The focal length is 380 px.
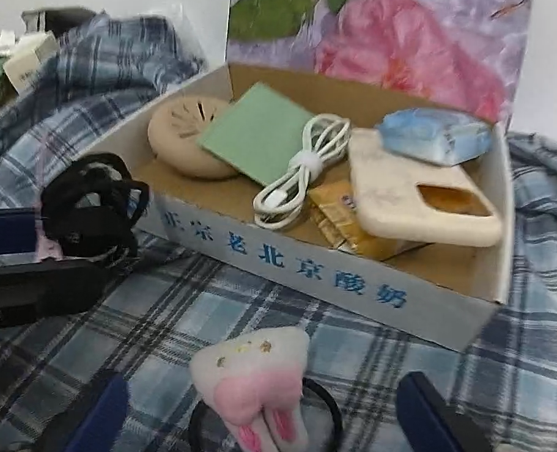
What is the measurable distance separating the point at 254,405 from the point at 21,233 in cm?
11.0

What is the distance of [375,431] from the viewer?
0.124 meters

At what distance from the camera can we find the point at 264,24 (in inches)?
13.72

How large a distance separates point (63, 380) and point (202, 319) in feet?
0.238

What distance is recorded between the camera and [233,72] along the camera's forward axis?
12.59 inches

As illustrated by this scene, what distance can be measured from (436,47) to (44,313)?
32.7cm

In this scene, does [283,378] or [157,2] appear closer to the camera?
[283,378]

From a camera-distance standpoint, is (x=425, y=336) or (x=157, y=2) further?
(x=157, y=2)

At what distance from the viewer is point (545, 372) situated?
137 mm

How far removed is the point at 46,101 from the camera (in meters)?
0.335

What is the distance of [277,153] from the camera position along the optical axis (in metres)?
0.242

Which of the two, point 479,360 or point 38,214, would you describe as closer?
point 38,214

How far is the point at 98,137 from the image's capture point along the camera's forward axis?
299mm

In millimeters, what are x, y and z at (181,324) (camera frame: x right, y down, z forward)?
(-44, 45, 164)

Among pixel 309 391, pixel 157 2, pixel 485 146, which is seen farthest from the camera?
pixel 157 2

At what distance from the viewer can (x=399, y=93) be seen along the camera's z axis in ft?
0.879

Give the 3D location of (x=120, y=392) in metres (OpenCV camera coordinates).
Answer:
(-0.047, 0.049, 0.097)

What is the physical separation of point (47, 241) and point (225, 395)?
0.083 m

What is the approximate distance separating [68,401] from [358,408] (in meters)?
0.123

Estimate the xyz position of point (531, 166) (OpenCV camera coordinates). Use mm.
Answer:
(194, -52, 240)

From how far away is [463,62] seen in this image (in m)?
0.269

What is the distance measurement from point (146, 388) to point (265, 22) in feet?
1.147

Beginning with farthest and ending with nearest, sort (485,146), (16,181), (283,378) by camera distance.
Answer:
(16,181) → (485,146) → (283,378)
